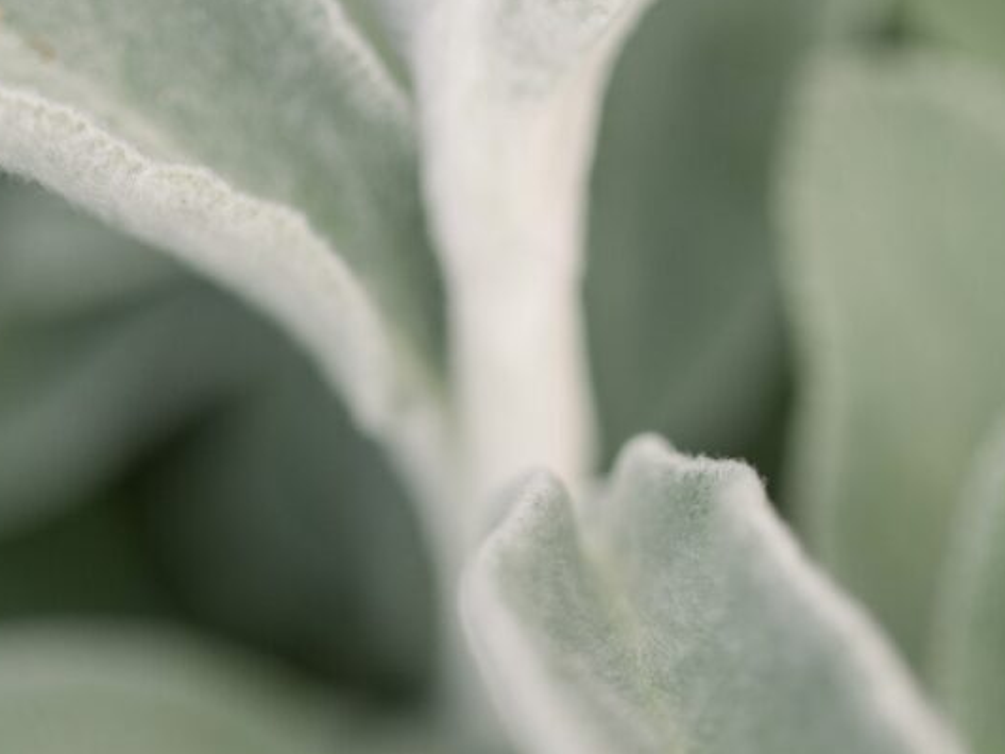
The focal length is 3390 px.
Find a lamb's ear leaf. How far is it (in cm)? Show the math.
Position in the image: (943, 293)
Edges: (873, 607), (996, 80)
Size in pixels = √((996 − 873)² + (607 − 80)²) = 541 px
Actual size ≈ 3.5 cm
Distance from the camera = focal length × actual size ÷ size in pixels = 3390 × 3.5 ÷ 541 = 21.9 cm
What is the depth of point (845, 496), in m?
0.213
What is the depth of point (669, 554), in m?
0.166
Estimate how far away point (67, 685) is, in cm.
22.3
